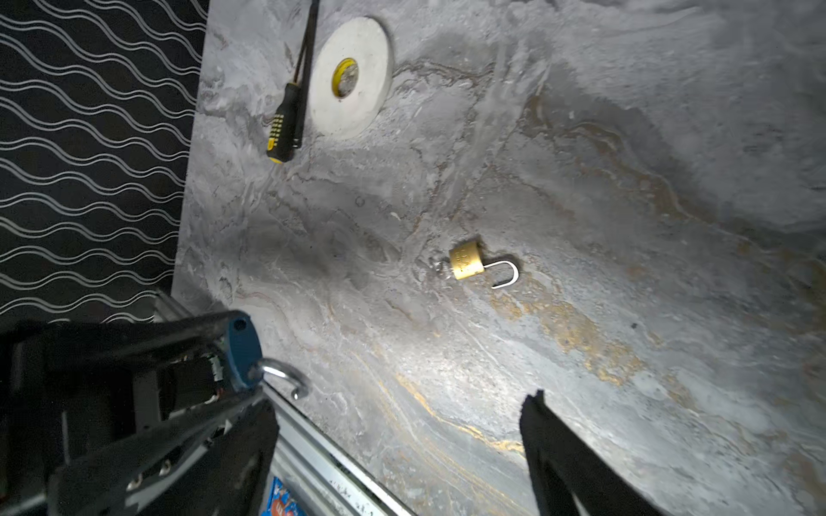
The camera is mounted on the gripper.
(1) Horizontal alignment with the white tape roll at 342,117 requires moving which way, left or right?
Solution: left
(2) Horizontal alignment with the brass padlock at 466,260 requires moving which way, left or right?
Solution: right
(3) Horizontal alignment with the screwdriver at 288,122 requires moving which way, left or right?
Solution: left
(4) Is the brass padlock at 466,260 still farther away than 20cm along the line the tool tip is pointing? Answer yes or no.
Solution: no
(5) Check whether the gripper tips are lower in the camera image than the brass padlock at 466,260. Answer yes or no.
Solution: yes
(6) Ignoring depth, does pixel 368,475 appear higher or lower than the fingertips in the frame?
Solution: lower
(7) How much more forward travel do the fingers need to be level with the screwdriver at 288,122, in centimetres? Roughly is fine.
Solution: 33cm
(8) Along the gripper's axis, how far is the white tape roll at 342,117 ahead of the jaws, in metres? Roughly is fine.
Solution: 0.28m
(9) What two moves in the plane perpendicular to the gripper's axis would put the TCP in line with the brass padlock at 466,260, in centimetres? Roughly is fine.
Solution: right: 6cm; down: 2cm
